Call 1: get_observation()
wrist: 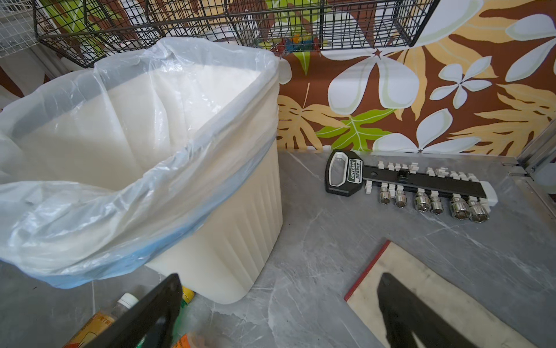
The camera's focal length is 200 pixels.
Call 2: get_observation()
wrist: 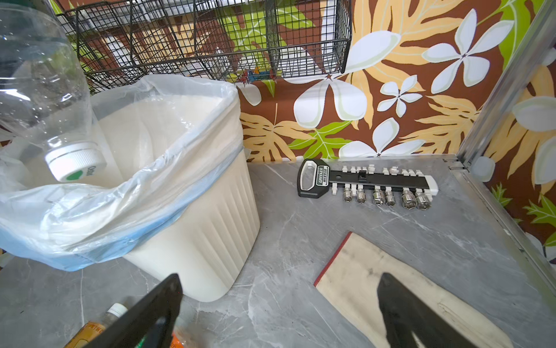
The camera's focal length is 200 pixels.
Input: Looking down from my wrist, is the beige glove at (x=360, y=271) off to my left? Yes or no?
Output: No
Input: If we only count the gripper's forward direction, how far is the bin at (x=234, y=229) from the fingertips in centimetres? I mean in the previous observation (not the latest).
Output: 10.2 centimeters
